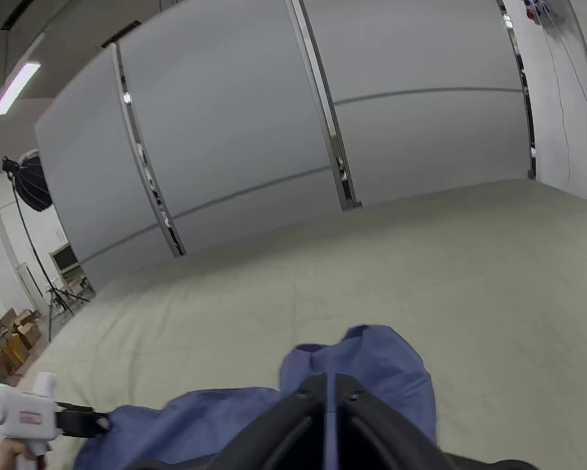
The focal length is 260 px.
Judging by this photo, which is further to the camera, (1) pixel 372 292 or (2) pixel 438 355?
(1) pixel 372 292

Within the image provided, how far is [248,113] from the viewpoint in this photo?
47.40 inches

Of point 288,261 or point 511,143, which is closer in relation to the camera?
point 288,261

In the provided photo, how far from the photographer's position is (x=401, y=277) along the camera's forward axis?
430 millimetres

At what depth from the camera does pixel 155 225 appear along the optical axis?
1423 millimetres

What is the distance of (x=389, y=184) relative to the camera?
1250 millimetres

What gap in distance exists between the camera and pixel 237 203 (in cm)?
136.3

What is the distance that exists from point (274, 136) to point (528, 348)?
1.266 m

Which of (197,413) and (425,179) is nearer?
(197,413)

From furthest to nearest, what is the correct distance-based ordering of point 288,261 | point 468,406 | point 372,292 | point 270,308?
point 288,261, point 270,308, point 372,292, point 468,406

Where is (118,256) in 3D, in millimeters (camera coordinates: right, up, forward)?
(-1200, -100, 1517)

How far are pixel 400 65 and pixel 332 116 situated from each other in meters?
0.449

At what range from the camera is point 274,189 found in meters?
1.323

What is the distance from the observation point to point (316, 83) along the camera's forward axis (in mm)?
1129

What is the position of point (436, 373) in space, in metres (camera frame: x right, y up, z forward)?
(0.161, -0.156, 0.232)

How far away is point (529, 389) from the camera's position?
15.7cm

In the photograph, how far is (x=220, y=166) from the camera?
1.302m

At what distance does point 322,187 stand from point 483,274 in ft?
3.302

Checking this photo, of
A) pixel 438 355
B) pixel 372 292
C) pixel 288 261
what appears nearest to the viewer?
pixel 438 355

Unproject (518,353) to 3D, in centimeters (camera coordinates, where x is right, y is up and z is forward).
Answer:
(26.8, -13.4, 20.2)

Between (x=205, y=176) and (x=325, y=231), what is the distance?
85.3cm

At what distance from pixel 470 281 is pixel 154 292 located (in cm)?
84.8

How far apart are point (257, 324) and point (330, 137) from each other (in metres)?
1.033
